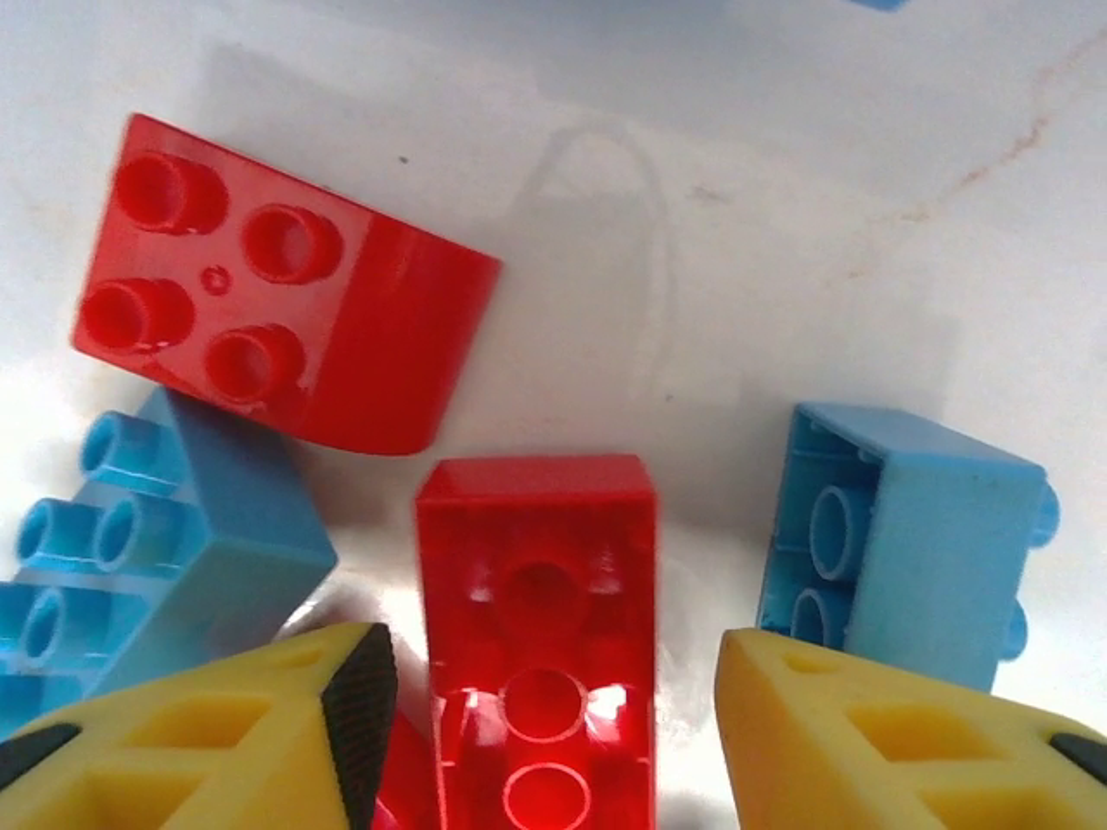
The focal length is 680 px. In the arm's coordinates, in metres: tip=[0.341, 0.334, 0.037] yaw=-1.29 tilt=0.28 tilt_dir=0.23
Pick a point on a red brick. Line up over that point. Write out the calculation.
Red brick: pixel (540, 638)
Where the gripper would land: (559, 655)
Offset right in the image ≈ -0.002 m
Offset up in the image ≈ 0.003 m
Image right, in the arm's axes = (cos(yaw), sin(yaw)) = (cos(-1.29), sin(-1.29)) = (0.277, -0.961)
Image up, in the arm's axes = (-sin(yaw), cos(yaw)) = (0.961, 0.277)
Move = offset right * image right + offset up * image up = -0.002 * (0.277, -0.961) + 0.003 * (0.961, 0.277) = (0.002, 0.003) m
Goal = tip + move = (0.341, 0.334) + (0.002, 0.003) = (0.343, 0.337) m
Length of the move = sqrt(0.002^2 + 0.003^2) = 0.004 m
Lined up before moving (within 0.02 m)? 0.004 < 0.02, so yes
